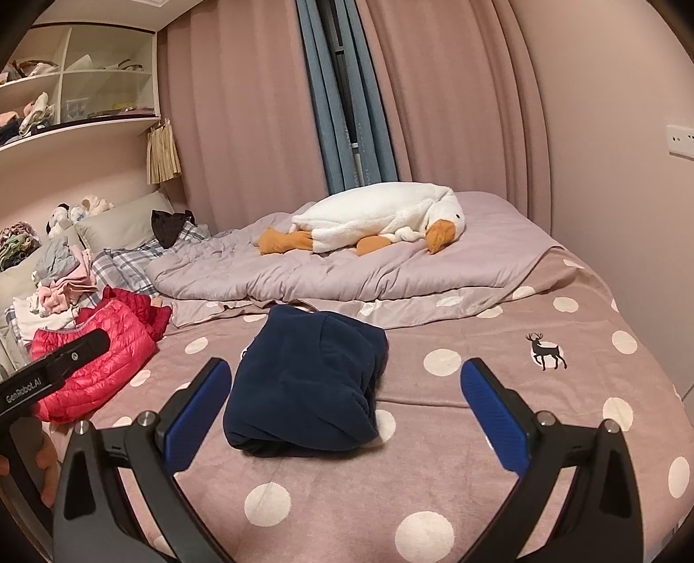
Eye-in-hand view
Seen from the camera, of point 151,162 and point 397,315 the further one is point 151,162.
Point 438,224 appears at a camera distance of eighty centimetres.
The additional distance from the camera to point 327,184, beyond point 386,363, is ninety-six centimetres.
